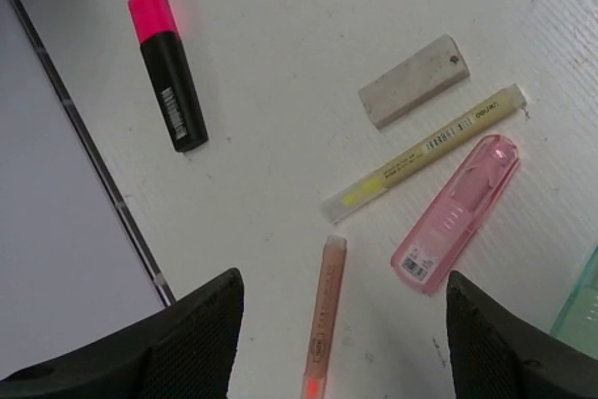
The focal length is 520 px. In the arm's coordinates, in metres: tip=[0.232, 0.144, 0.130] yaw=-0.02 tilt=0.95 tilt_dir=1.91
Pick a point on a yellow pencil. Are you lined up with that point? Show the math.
Yellow pencil: at (424, 154)
Where the gripper would land, going straight down: (451, 254)
Gap right in the picture ≈ -0.014 m
Gap up in the picture ≈ 0.049 m
Picture right, in the arm's axes = (cos(yaw), sin(yaw)) = (cos(-0.02), sin(-0.02)) = (1.000, -0.020)
Picture up, in the arm's axes = (-sin(yaw), cos(yaw)) = (0.020, 1.000)
Move = gap right × picture right + gap up × picture up = -0.014 × (1.000, -0.020) + 0.049 × (0.020, 1.000) = (-0.013, 0.049) m
Goal = tip + move = (0.232, 0.144) + (-0.013, 0.049) = (0.219, 0.193) m
Distance to move = √((-0.013)² + 0.049²) = 0.051 m
Lined up (within 0.02 m)? 0.051 ≥ 0.02, so no
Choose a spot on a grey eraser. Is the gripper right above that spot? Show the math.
Grey eraser: at (413, 80)
Where the gripper would land, going straight down: (451, 254)
Gap right in the picture ≈ -0.020 m
Gap up in the picture ≈ 0.085 m
Picture right, in the arm's axes = (cos(yaw), sin(yaw)) = (cos(-0.02), sin(-0.02)) = (1.000, -0.020)
Picture up, in the arm's axes = (-sin(yaw), cos(yaw)) = (0.020, 1.000)
Move = gap right × picture right + gap up × picture up = -0.020 × (1.000, -0.020) + 0.085 × (0.020, 1.000) = (-0.018, 0.085) m
Goal = tip + move = (0.232, 0.144) + (-0.018, 0.085) = (0.214, 0.229) m
Distance to move = √((-0.018)² + 0.085²) = 0.087 m
Lined up (within 0.02 m)? 0.087 ≥ 0.02, so no
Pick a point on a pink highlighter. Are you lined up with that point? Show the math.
Pink highlighter: at (165, 67)
Where the gripper would land, going straight down: (451, 254)
Gap right in the picture ≈ -0.184 m
Gap up in the picture ≈ 0.108 m
Picture right, in the arm's axes = (cos(yaw), sin(yaw)) = (cos(-0.02), sin(-0.02)) = (1.000, -0.020)
Picture up, in the arm's axes = (-sin(yaw), cos(yaw)) = (0.020, 1.000)
Move = gap right × picture right + gap up × picture up = -0.184 × (1.000, -0.020) + 0.108 × (0.020, 1.000) = (-0.182, 0.112) m
Goal = tip + move = (0.232, 0.144) + (-0.182, 0.112) = (0.050, 0.256) m
Distance to move = √((-0.182)² + 0.112²) = 0.214 m
Lined up (within 0.02 m)? 0.214 ≥ 0.02, so no
